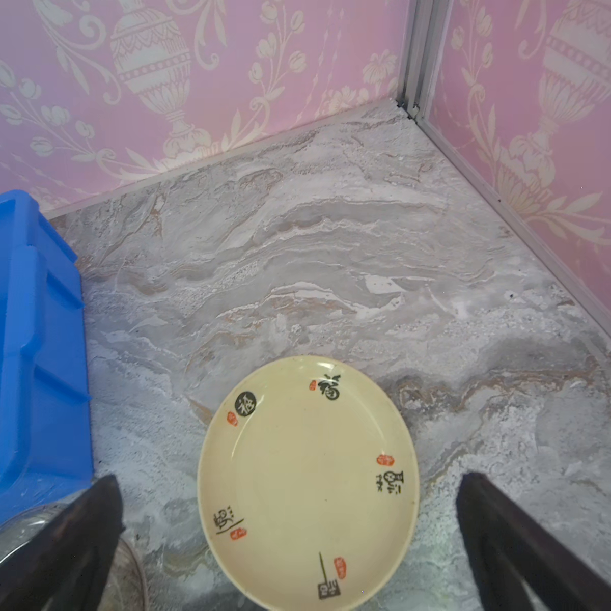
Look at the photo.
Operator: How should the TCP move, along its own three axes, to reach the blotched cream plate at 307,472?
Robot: right 0.6 inches / down 5.2 inches / forward 4.4 inches
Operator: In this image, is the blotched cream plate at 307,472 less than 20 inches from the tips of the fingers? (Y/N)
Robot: Y
